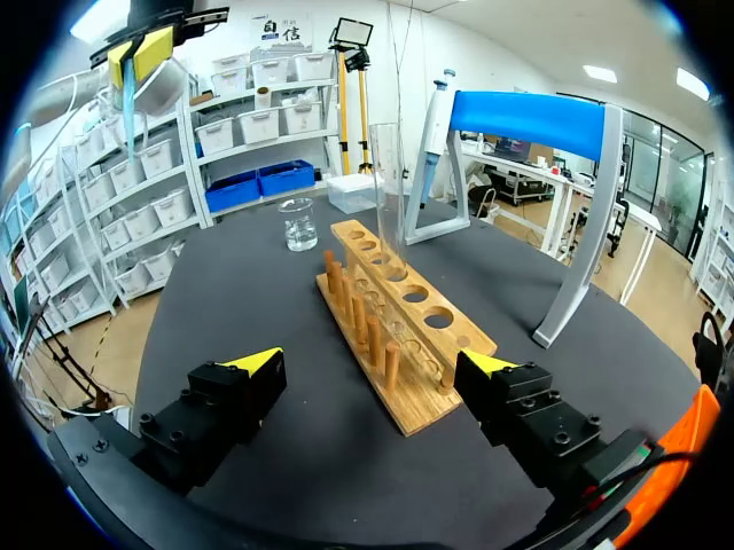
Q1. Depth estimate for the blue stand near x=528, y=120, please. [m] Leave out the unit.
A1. 0.200

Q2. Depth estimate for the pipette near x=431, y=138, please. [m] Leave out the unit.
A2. 0.307

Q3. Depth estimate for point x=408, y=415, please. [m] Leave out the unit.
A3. 0.167

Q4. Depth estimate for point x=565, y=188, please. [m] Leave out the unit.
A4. 1.204

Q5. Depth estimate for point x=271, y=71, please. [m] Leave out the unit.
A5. 1.200

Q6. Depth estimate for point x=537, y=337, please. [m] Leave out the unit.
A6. 0.221

